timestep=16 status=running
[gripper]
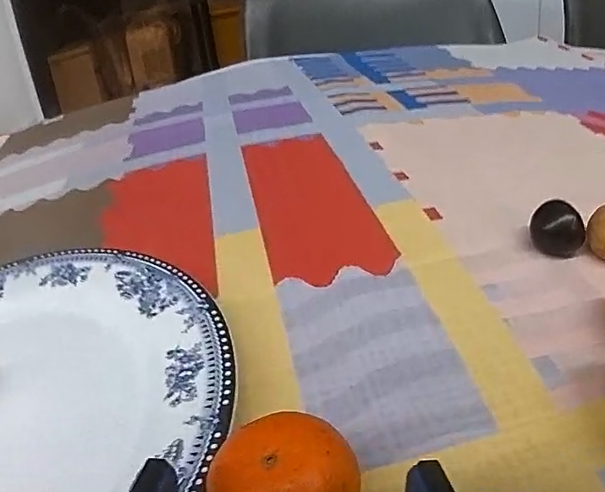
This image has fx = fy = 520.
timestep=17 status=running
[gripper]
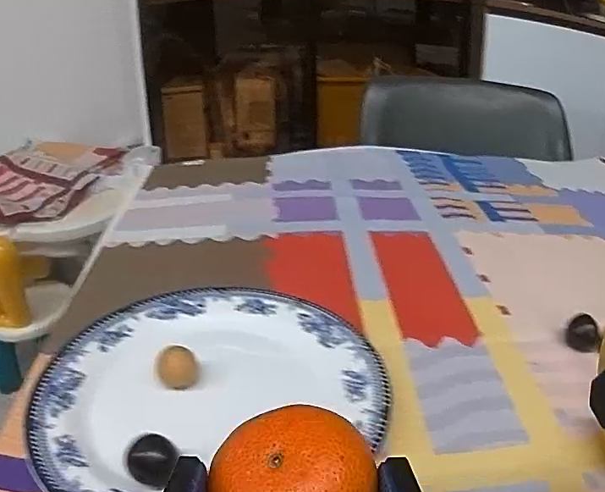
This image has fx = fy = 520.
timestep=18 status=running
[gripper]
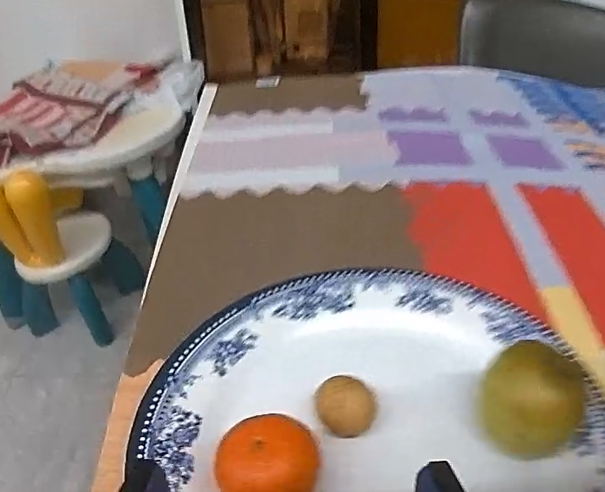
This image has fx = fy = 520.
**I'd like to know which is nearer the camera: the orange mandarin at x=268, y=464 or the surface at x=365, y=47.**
The orange mandarin at x=268, y=464 is in front.

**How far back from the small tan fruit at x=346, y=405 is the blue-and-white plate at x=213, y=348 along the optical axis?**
Estimated 1.6 inches.

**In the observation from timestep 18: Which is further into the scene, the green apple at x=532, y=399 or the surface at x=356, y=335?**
Looks like the surface at x=356, y=335.

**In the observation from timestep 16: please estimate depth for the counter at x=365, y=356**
7.4 inches.

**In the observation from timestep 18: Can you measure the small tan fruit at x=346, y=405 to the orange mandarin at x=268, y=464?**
Estimated: 1.9 inches.

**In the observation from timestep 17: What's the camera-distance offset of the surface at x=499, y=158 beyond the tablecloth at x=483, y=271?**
Roughly 12.1 inches farther from the camera.

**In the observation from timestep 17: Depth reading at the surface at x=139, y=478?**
It's 9.0 inches away.

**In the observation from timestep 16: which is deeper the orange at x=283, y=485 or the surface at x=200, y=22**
The surface at x=200, y=22 is farther.

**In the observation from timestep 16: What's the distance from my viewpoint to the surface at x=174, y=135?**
Close to 16.5 inches.

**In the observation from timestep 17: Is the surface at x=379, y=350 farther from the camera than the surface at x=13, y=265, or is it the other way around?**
The surface at x=13, y=265, it's more distant.

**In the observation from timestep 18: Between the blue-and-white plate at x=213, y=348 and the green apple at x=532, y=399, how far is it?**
~5.8 inches

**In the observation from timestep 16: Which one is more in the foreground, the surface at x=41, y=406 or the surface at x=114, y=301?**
Should be the surface at x=41, y=406.

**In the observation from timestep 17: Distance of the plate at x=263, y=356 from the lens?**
Roughly 13.1 inches from the viewpoint.

